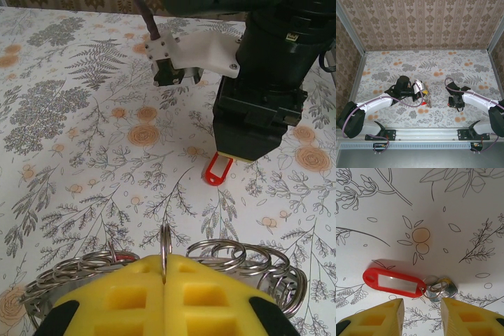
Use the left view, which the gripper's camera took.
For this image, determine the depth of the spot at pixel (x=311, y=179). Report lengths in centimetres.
30.2 cm
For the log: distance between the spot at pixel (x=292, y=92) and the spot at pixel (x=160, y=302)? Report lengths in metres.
0.201 m
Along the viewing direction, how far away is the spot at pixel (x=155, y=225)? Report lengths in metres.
0.267 m
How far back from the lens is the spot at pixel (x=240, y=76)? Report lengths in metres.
0.217 m
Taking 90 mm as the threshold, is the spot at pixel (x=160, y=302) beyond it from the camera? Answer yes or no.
no
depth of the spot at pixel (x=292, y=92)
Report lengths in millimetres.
213 mm
